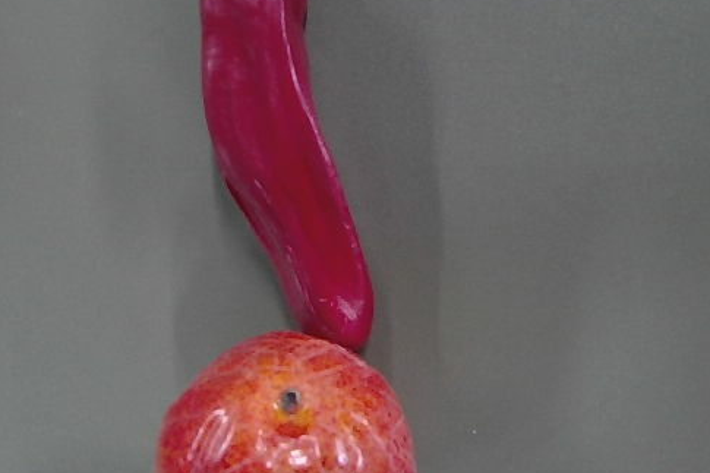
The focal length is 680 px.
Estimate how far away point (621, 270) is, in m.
0.227
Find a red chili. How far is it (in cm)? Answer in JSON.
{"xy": [273, 153], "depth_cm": 20.6}
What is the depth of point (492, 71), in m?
0.228
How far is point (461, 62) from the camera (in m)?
0.229
